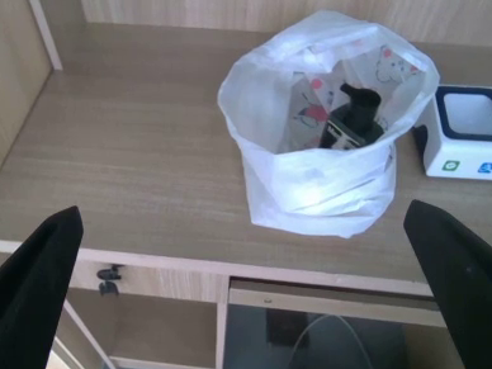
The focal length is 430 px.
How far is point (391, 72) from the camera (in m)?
0.544
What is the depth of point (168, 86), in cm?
64.7
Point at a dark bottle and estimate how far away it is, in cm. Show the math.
Location: (353, 131)
Endpoints: (330, 114), (381, 127)
Size in the image = sqrt((381 - 330)**2 + (127 - 114)**2) = 53 px
Actual size ~ 5.5 cm
Depth = focal length * actual size / size in the image = 430 * 5.5 / 53 = 44.6 cm
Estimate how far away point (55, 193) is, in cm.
52.9
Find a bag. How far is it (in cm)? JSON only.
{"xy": [320, 189], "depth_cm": 43.7}
